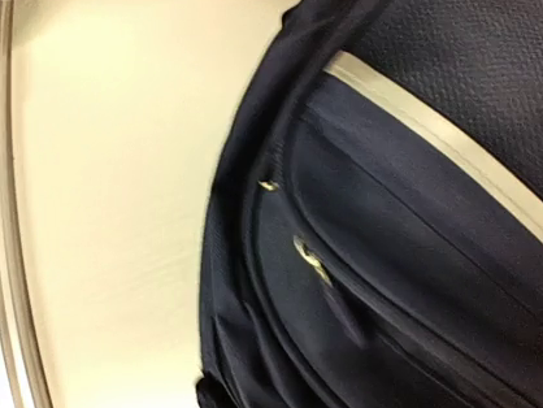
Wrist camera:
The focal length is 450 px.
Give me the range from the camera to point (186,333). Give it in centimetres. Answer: 25.6 centimetres
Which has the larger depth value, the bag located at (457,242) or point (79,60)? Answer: point (79,60)
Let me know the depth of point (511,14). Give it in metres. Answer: 0.124 metres
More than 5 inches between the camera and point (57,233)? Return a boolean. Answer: true
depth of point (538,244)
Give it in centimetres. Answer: 11.1 centimetres
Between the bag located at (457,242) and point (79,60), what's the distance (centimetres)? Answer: 32.5 centimetres
